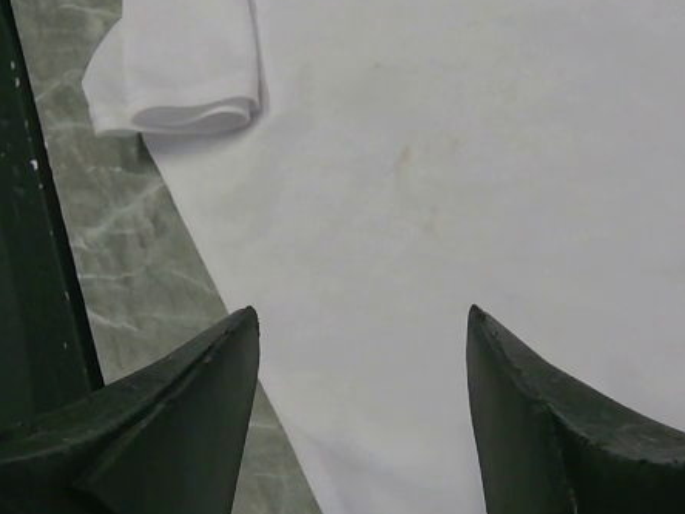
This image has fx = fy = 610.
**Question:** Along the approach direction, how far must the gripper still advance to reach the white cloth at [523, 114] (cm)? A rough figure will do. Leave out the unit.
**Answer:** 16

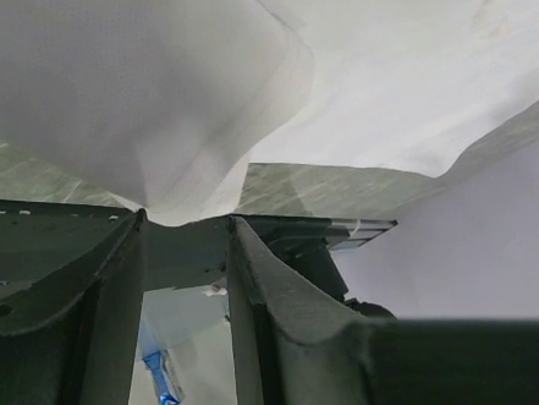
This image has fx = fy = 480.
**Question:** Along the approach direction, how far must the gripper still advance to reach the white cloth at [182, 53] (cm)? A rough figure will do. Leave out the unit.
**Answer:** 4

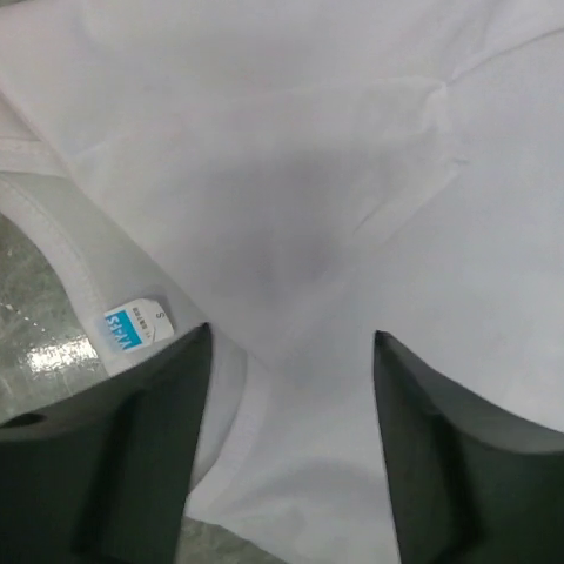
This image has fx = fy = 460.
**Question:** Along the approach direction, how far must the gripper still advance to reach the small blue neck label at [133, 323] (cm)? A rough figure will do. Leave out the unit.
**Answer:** 5

